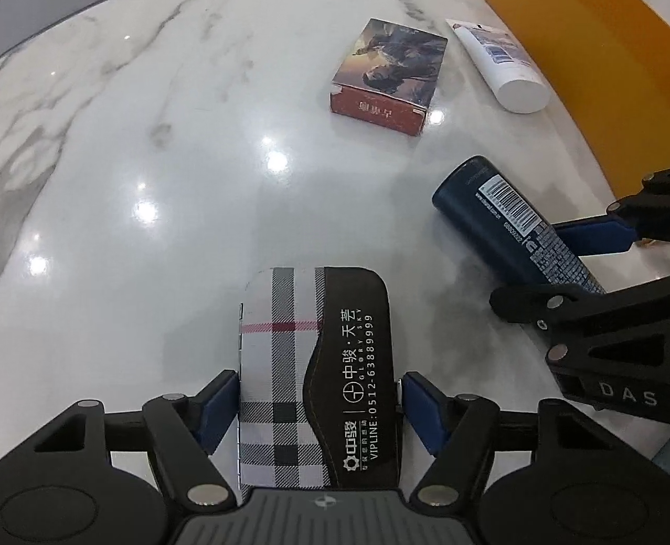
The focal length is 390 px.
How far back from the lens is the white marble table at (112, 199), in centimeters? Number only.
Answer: 19.7
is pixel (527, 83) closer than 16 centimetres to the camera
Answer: No
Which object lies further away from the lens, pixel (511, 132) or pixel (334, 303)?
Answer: pixel (511, 132)
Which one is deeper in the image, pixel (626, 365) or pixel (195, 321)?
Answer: pixel (195, 321)
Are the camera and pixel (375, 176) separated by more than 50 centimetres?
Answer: No
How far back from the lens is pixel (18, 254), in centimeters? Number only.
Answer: 18.2
